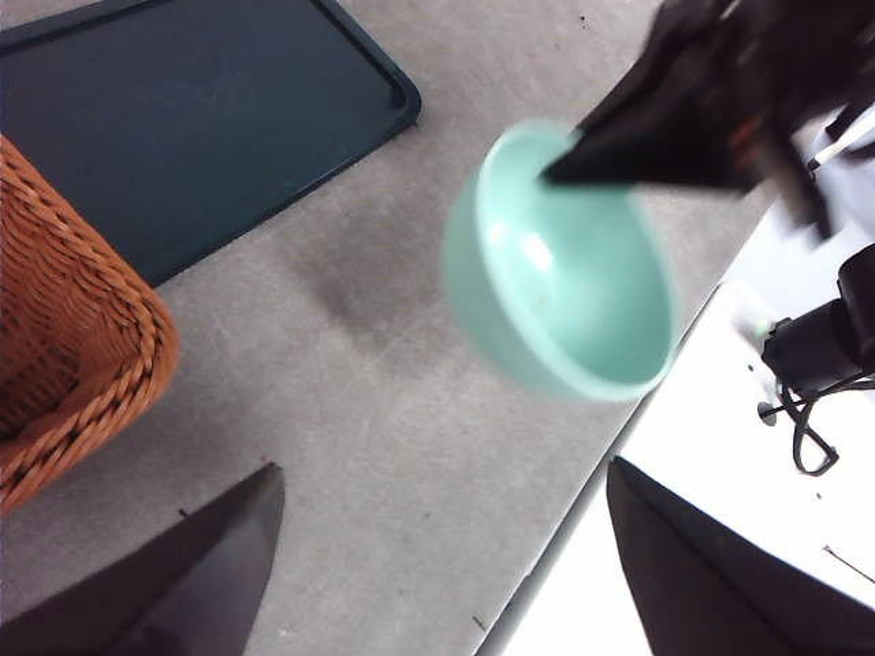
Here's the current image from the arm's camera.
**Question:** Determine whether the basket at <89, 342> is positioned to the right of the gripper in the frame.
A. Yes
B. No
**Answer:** B

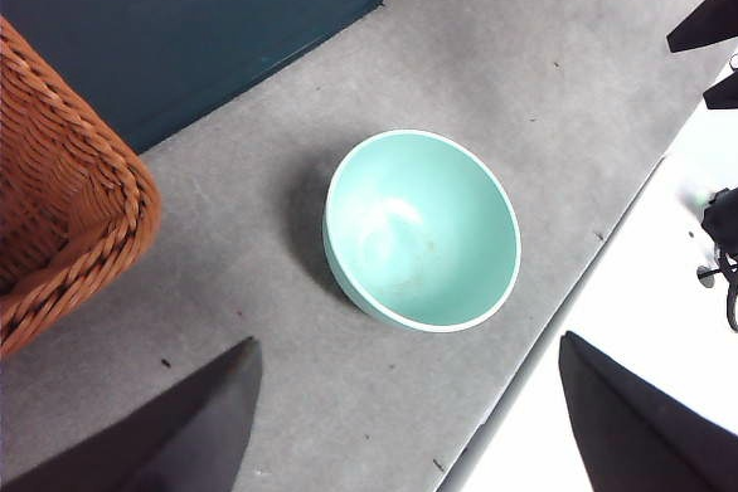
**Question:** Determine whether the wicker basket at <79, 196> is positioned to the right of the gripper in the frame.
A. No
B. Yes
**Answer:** A

